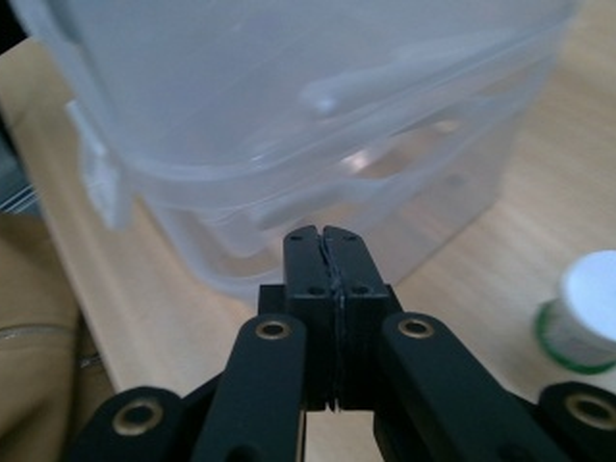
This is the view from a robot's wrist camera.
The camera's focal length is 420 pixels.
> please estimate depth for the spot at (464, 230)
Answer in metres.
0.257 metres.
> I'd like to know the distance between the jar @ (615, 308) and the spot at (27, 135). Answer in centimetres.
Close to 48.9 centimetres.
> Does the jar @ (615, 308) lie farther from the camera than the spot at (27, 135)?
nope
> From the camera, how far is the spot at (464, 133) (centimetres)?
Estimated at 16.9 centimetres.
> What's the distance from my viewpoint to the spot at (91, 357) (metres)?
Roughly 0.282 metres from the viewpoint.
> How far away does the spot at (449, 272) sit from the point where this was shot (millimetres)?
About 245 millimetres.
